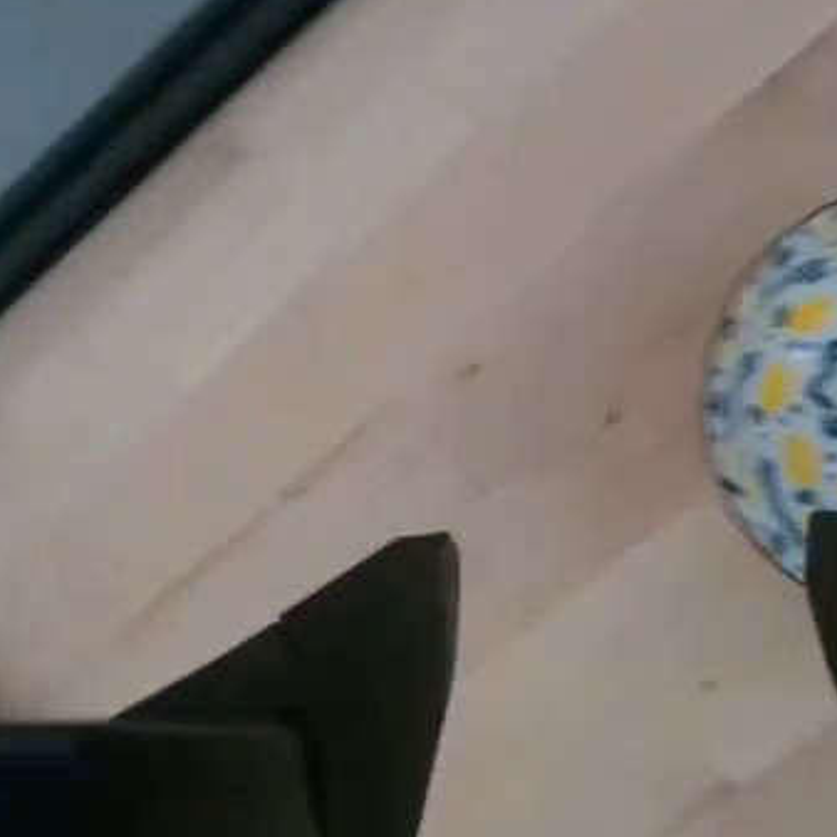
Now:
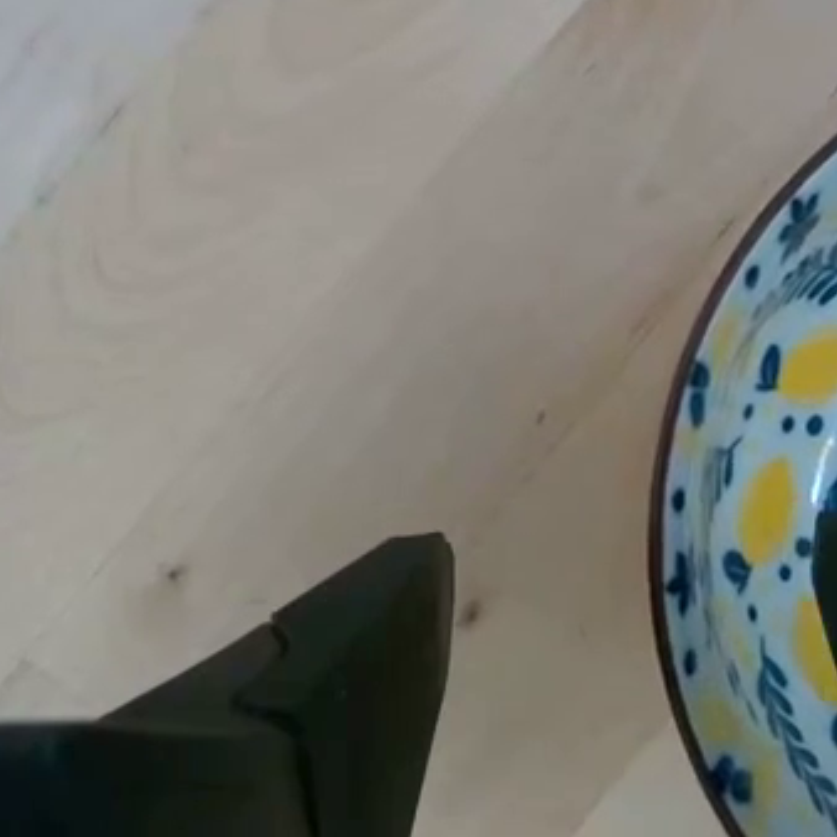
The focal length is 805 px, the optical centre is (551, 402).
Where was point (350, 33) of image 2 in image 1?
[611, 102]
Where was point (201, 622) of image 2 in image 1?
[480, 386]
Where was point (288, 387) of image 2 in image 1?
[545, 278]
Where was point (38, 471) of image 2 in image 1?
[418, 297]
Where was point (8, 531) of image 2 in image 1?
[399, 323]
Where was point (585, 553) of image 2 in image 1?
[676, 393]
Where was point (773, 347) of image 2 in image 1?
[780, 306]
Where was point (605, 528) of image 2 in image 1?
[689, 382]
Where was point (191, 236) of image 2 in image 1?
[513, 194]
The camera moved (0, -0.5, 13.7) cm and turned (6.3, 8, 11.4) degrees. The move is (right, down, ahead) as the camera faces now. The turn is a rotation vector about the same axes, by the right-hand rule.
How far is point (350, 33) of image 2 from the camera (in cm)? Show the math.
Same point in image 1: (611, 102)
Lens distortion: small
With the camera's turn undone = (611, 102) rotated by (-6.3, -8, -11.4) degrees = (449, 203)
Shift in y = 203 - 33 = 170 px
Pixels from centre = 203 - 402 = -199 px
Depth = (focal length * move down - pixels from centre * move ahead) / shift = (805 * (-0.5) - (-199) * 13.7) / 170 = (-402.5 - (-2726.3)) / 170 = 2323.8 / 170 = 13.7 cm
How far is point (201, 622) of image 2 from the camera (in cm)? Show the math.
Same point in image 1: (480, 386)
Lens distortion: small
With the camera's turn undone = (480, 386) rotated by (-6.3, -8, -11.4) degrees = (372, 501)
Shift in x = 372 - 201 = 171 px
Pixels from centre = 372 - 551 = -179 px
Depth = (focal length * move right - pixels from centre * move ahead) / shift = (805 * 0 - (-179) * 13.7) / 171 = (0 - (-2452.3)) / 171 = 2452.3 / 171 = 14.3 cm
